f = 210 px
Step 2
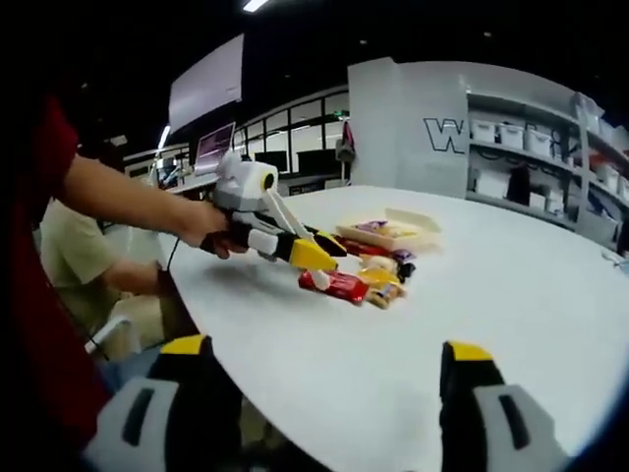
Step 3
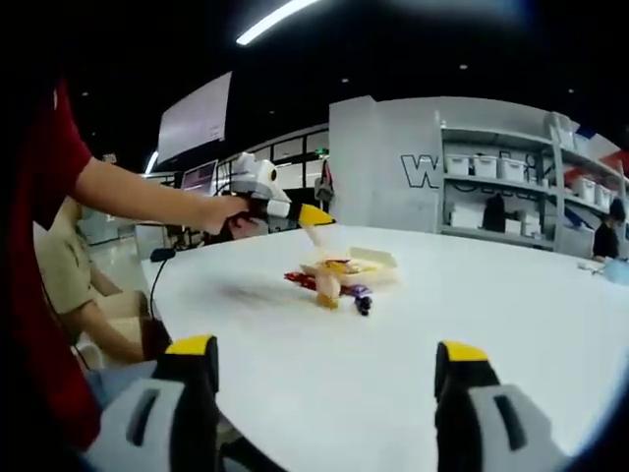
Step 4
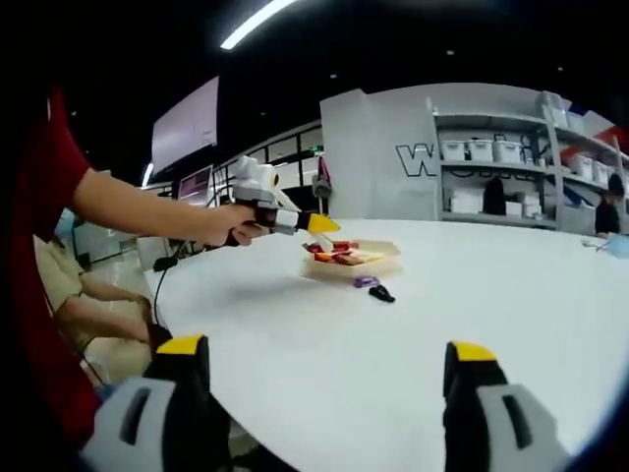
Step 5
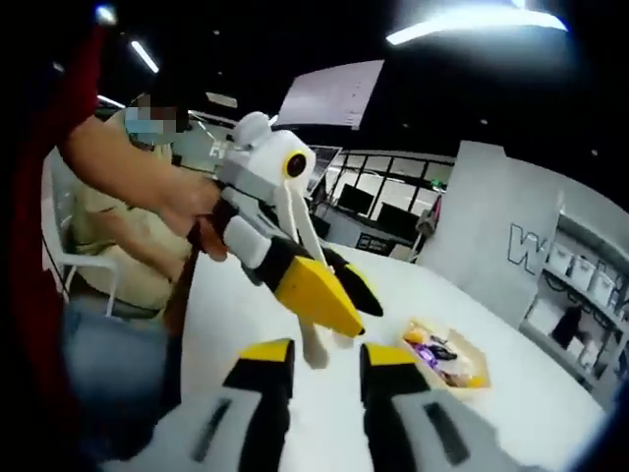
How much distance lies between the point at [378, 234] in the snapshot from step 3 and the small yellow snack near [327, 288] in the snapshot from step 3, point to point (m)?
0.76 m.
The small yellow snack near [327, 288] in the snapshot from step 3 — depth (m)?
0.30 m.
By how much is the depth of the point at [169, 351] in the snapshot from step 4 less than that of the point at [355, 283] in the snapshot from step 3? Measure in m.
0.28 m.
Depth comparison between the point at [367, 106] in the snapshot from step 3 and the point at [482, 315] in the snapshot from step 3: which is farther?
The point at [367, 106] in the snapshot from step 3.
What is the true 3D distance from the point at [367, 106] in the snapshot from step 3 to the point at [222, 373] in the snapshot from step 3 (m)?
3.12 m.
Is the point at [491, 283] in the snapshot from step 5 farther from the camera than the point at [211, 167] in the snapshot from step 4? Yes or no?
Yes.
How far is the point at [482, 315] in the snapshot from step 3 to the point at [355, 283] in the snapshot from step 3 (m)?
0.23 m.
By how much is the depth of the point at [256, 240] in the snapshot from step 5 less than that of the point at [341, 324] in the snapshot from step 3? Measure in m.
0.14 m.
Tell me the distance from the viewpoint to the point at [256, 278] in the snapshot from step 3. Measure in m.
0.41 m.
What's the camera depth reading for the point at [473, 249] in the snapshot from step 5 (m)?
1.99 m.
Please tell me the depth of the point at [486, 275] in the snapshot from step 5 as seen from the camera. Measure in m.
1.85 m.
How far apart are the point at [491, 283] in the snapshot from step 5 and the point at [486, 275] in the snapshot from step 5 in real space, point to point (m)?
0.12 m.
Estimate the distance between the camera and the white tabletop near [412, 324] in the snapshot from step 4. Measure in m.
0.22 m.
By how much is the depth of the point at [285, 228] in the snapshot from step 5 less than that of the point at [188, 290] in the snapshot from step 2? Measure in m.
0.09 m.
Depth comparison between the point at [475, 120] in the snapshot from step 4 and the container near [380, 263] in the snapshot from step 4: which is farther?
The point at [475, 120] in the snapshot from step 4.
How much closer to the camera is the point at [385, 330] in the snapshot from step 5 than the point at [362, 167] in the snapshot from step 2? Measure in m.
2.24 m.
